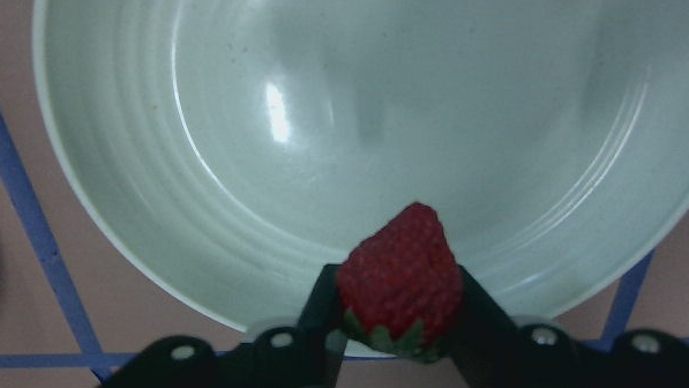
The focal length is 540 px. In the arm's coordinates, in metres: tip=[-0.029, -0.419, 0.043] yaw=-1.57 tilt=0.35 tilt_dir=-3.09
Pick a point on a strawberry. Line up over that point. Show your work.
Strawberry: at (399, 281)
Going straight down, the gripper lands at: (388, 211)
Gap right in the image ≈ -0.001 m
Gap up in the image ≈ 0.027 m (measured parallel to the ground, though from here the point appears below the landing spot)
Image right, in the arm's axes = (cos(yaw), sin(yaw)) = (cos(-1.57), sin(-1.57)) = (0.001, -1.000)
Image up, in the arm's axes = (-sin(yaw), cos(yaw)) = (1.000, 0.001)
Move = gap right × image right + gap up × image up = -0.001 × (0.001, -1.000) + 0.027 × (1.000, 0.001) = (0.027, 0.001) m
New position = tip + move = (-0.029, -0.419) + (0.027, 0.001) = (-0.002, -0.418) m
Distance to move = √(0.027² + 0.001²) = 0.027 m
Lined up to begin with (within 0.02 m)? 0.027 ≥ 0.02, so no
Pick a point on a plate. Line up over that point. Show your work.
Plate: at (271, 67)
Going straight down, the gripper lands at: (388, 211)
Gap right in the image ≈ -0.036 m
Gap up in the image ≈ 0.056 m
Image right, in the arm's axes = (cos(yaw), sin(yaw)) = (cos(-1.57), sin(-1.57)) = (0.001, -1.000)
Image up, in the arm's axes = (-sin(yaw), cos(yaw)) = (1.000, 0.001)
Move = gap right × image right + gap up × image up = -0.036 × (0.001, -1.000) + 0.056 × (1.000, 0.001) = (0.056, 0.036) m
New position = tip + move = (-0.029, -0.419) + (0.056, 0.036) = (0.027, -0.383) m
Distance to move = √(0.056² + 0.036²) = 0.067 m
Lined up to begin with (within 0.02 m)? 0.067 ≥ 0.02, so no
